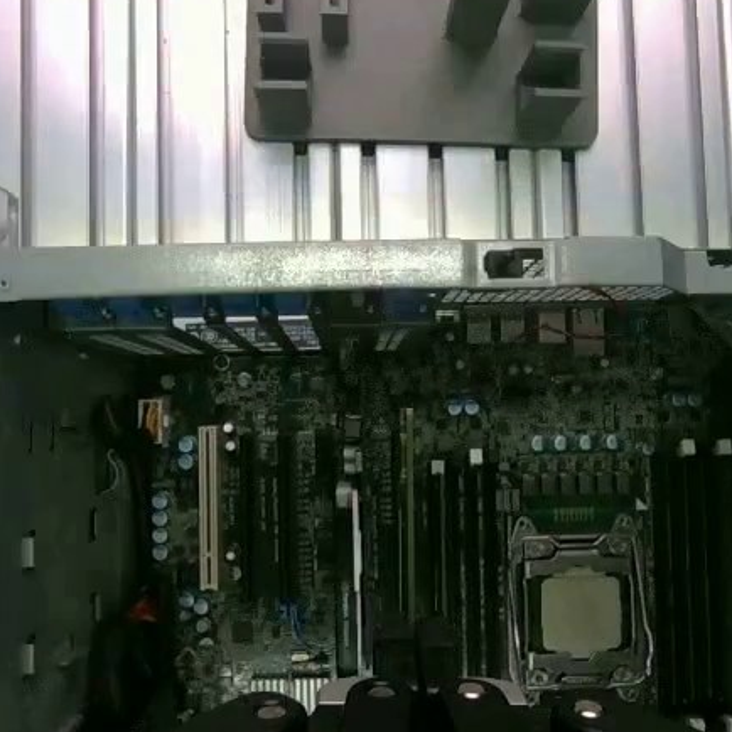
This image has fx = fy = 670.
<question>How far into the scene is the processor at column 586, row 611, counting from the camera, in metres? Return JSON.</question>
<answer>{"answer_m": 0.358}</answer>
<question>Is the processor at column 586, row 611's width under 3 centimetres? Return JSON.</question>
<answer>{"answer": false}</answer>
